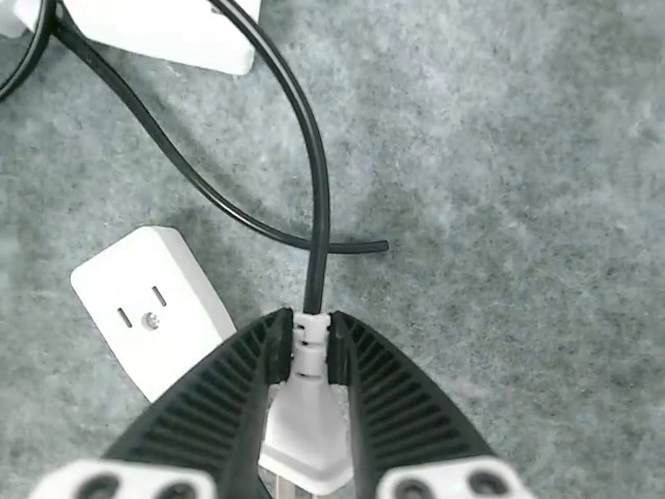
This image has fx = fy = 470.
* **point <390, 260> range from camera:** 15.5 cm.
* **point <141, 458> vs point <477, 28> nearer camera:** Point <141, 458>.
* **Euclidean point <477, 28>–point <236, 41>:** 7.5 cm.
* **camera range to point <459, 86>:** 15.0 cm.
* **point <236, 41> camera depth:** 13.5 cm.
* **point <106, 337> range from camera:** 13.6 cm.
